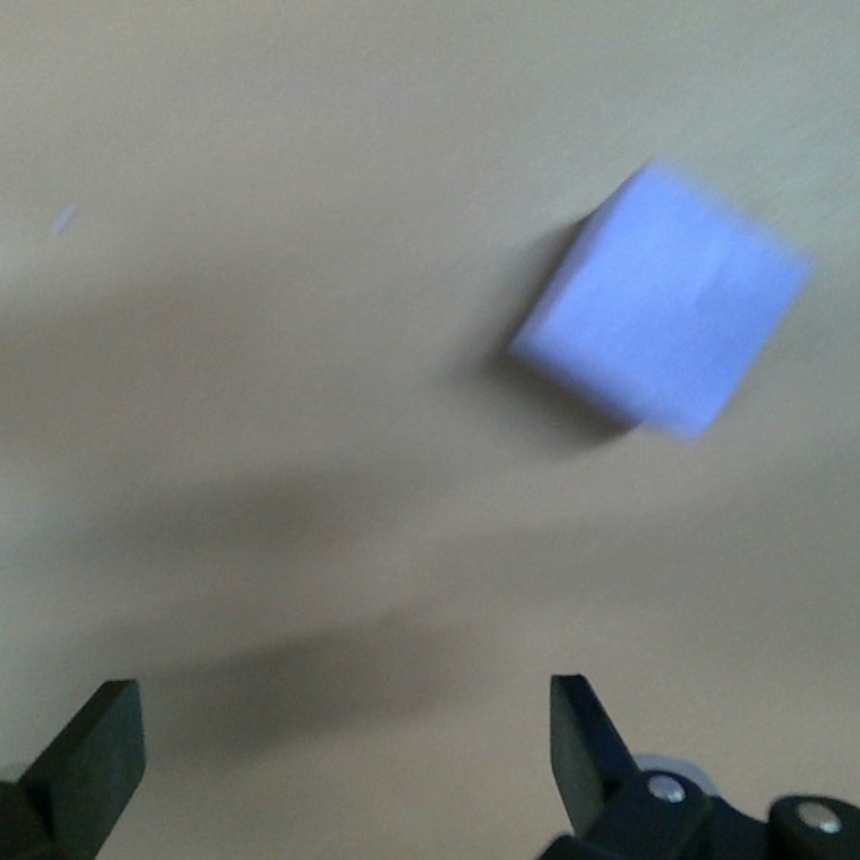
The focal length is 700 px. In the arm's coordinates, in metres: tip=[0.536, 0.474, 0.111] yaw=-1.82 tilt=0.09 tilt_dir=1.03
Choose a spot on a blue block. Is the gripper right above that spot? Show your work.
Blue block: pixel (670, 291)
Where the gripper would land: (390, 557)
Gap right in the image ~ 0.091 m
Gap up in the image ~ 0.096 m
Image right, in the arm's axes = (cos(yaw), sin(yaw)) = (cos(-1.82), sin(-1.82)) = (-0.247, -0.969)
Image up, in the arm's axes = (-sin(yaw), cos(yaw)) = (0.969, -0.247)
Move = gap right * image right + gap up * image up = 0.091 * (-0.247, -0.969) + 0.096 * (0.969, -0.247) = (0.071, -0.112) m
Goal = tip + move = (0.536, 0.474) + (0.071, -0.112) = (0.607, 0.362) m
Length of the move = sqrt(0.071**2 + (-0.112)**2) = 0.133 m
Lined up (within 0.02 m)? 0.133 >= 0.02, so no
